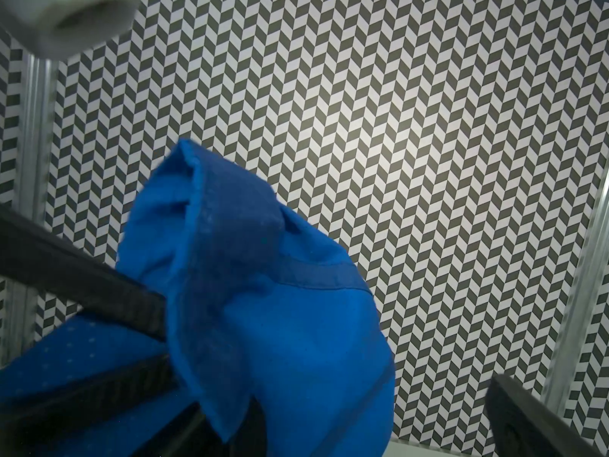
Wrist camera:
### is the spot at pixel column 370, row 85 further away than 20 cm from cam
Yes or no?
yes

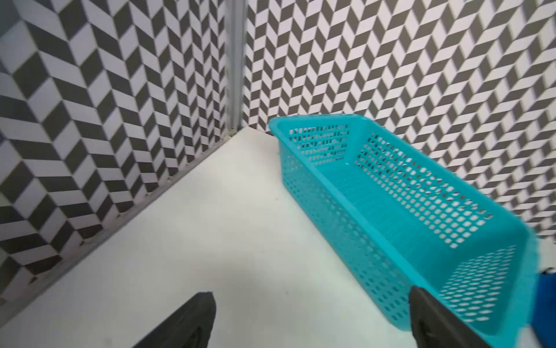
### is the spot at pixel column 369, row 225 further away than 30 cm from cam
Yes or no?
no

